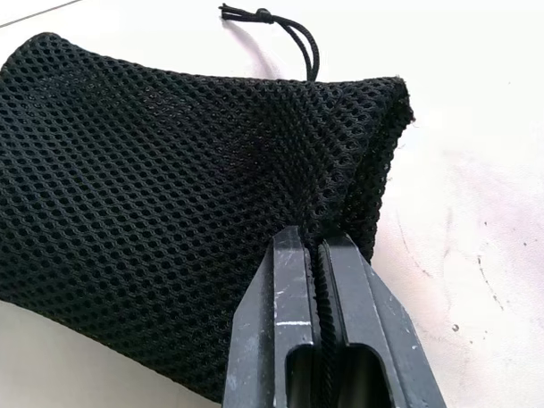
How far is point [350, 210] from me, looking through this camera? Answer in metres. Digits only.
0.091
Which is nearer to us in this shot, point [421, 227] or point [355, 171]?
point [355, 171]
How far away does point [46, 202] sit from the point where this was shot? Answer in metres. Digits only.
0.104
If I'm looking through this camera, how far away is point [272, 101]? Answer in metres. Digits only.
0.114
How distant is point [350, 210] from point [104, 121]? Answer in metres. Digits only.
0.088
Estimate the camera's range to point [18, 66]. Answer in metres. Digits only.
0.127
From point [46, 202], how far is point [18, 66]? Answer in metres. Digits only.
0.060
